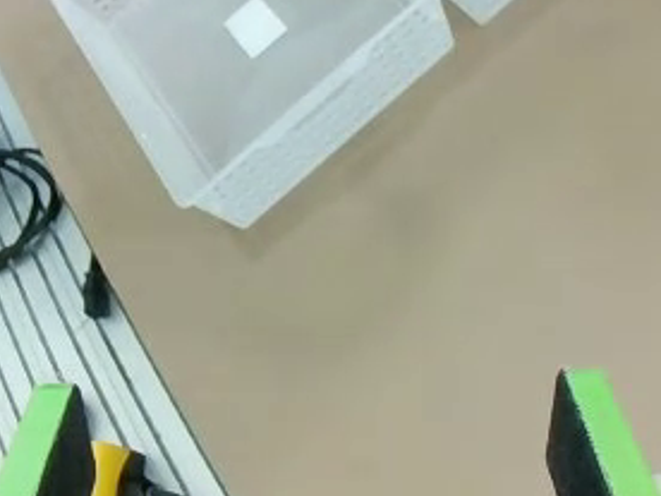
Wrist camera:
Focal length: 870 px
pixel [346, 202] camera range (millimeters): 566
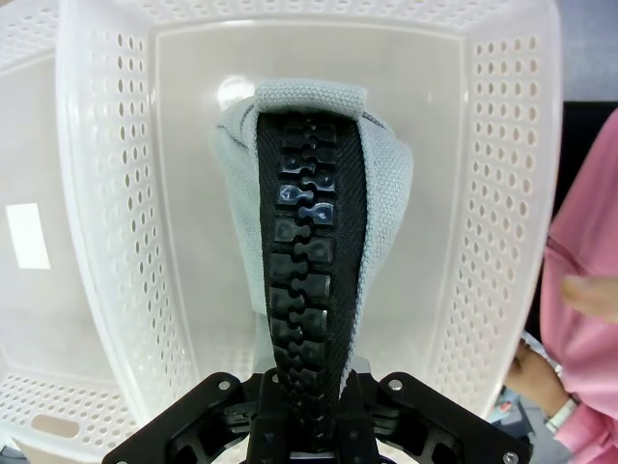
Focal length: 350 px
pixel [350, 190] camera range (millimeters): 74
